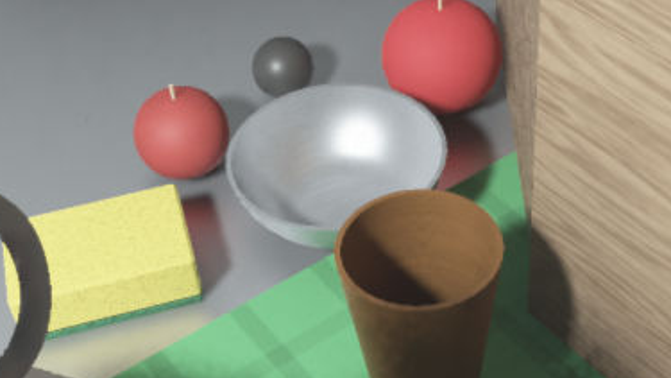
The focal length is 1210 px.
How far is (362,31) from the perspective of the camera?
891 millimetres

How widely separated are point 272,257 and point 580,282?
20.0 cm

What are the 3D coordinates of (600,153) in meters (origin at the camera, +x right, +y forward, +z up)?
(0.120, 0.550, 0.016)

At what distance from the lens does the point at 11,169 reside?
2.660 feet

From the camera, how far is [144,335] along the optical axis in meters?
0.693

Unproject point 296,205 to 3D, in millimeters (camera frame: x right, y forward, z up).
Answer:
(-24, 754, -10)

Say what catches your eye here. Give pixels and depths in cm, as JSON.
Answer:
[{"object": "bowl", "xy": [331, 156], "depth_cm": 77.7}, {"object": "sponge", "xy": [113, 260], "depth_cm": 68.8}, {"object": "ball", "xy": [281, 67], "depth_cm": 81.0}]

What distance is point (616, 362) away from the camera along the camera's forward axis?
24.47 inches

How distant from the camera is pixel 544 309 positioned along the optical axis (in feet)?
2.160

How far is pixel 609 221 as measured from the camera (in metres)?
0.568

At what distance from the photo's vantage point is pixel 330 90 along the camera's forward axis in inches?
30.31

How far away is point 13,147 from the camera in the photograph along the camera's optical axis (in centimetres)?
82.7
